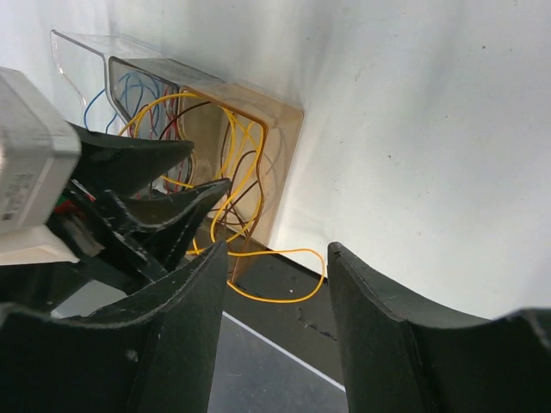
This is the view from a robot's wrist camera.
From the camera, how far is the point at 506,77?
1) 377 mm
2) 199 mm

2

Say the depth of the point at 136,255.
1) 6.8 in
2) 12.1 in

1

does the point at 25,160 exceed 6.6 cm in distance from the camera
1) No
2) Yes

2

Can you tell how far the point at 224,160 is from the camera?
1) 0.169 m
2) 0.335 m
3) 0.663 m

2

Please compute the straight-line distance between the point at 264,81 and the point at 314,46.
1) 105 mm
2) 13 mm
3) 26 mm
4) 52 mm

4

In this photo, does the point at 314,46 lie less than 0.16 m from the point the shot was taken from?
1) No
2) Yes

1

